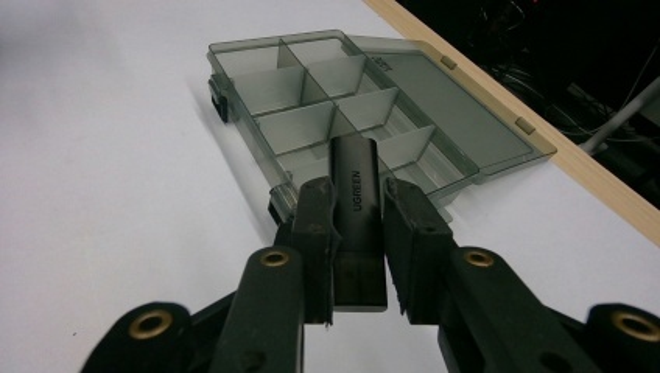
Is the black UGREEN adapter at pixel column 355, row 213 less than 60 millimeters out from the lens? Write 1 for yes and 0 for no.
0
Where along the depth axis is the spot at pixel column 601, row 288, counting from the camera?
I'd estimate 244 millimeters.
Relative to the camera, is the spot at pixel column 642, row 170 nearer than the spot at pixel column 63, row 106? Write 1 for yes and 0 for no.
0
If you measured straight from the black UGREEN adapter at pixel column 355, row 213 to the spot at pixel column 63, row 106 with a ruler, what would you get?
It comes to 276 millimeters.
